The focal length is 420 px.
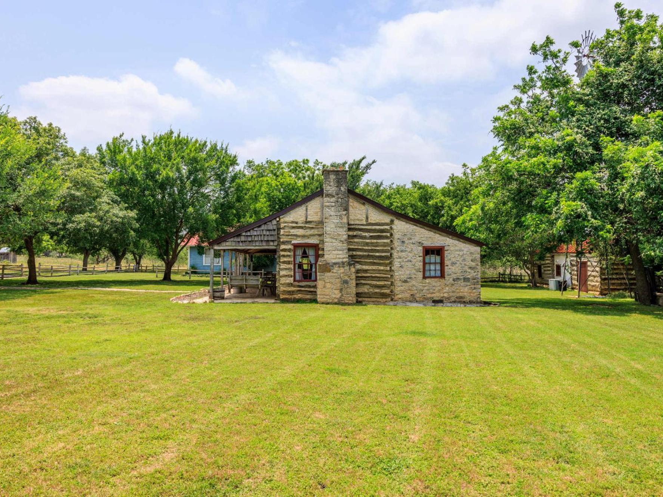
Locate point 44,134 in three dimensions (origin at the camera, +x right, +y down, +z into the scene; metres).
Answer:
(-25.57, -10.19, 37.23)

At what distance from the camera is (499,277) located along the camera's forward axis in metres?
43.2

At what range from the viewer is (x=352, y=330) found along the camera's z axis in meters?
11.2

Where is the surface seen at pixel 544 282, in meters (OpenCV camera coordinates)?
(19.51, 3.15, 37.94)

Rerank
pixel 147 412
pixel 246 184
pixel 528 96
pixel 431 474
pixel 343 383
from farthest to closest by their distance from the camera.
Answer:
1. pixel 246 184
2. pixel 528 96
3. pixel 343 383
4. pixel 147 412
5. pixel 431 474

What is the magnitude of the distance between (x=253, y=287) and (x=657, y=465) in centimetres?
2003

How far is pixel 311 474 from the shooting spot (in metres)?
3.81

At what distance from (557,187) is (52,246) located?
3379 centimetres

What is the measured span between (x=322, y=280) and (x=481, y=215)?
9445 mm

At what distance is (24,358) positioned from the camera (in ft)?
25.1

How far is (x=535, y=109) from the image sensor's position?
22.5 meters

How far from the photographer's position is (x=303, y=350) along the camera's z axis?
8629 millimetres

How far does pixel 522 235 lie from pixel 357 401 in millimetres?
28251

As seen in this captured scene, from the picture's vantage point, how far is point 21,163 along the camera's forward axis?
2502 cm

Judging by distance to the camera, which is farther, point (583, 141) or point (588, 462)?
point (583, 141)

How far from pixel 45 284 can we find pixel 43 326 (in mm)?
20944

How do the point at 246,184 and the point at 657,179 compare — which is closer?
the point at 657,179

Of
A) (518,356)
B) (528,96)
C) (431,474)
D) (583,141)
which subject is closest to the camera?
(431,474)

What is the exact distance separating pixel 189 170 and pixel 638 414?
1398 inches

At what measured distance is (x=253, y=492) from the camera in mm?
3520

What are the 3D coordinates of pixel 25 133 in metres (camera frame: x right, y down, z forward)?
(-25.47, -9.58, 34.79)

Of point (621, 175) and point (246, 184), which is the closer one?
point (621, 175)

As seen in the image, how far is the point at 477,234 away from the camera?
22892 mm
